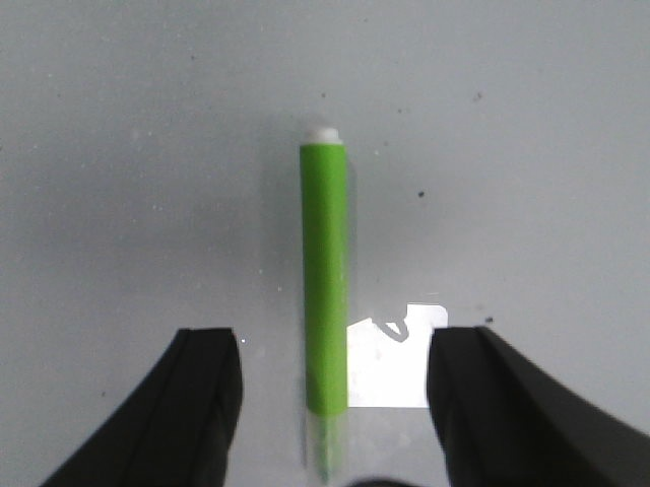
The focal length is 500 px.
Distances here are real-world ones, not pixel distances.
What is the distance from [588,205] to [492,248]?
4.0cm

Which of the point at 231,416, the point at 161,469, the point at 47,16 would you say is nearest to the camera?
the point at 161,469

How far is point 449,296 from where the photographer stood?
191mm

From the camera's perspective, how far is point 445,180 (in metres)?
0.187

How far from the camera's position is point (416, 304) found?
0.191 metres

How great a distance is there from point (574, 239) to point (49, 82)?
0.658 ft

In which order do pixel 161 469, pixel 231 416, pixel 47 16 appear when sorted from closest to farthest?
pixel 161 469 < pixel 231 416 < pixel 47 16

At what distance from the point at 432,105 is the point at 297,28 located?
5.6cm

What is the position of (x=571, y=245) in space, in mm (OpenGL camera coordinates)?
(95, -5, -191)

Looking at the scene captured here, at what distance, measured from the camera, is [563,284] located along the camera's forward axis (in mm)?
192

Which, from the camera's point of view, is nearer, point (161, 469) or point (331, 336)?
point (161, 469)

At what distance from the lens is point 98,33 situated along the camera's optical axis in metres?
0.178

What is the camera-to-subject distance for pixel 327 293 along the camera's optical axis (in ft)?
0.597

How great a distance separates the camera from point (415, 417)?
194mm

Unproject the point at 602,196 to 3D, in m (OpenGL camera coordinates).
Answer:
(0.106, 0.013, -0.190)

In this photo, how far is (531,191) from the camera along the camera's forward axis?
18.9 centimetres

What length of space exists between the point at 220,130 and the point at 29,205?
0.074 meters

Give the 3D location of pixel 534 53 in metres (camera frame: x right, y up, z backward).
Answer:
(0.078, 0.065, -0.184)

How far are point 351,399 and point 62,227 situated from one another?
0.409 feet

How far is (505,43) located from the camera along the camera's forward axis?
0.184m

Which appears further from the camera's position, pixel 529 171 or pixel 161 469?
pixel 529 171

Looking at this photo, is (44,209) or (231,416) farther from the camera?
(44,209)

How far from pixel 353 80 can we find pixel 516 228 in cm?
8.2
